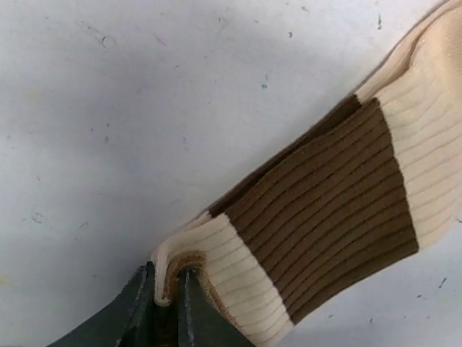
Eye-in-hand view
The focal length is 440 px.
Q1. Does the hand's line of travel pass the sock at x=364, y=192 at a distance of 3.8 cm or less?
A. Yes B. No
A1. B. No

